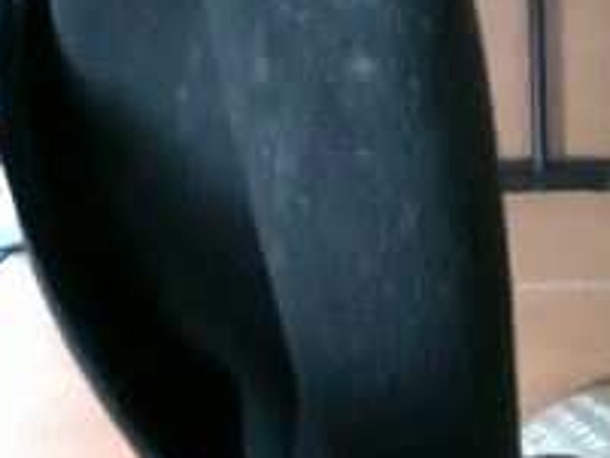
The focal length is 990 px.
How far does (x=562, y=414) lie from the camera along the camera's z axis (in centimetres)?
118.6

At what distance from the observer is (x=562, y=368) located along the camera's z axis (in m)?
1.228

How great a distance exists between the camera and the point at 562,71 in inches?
46.10

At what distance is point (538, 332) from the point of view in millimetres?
1224
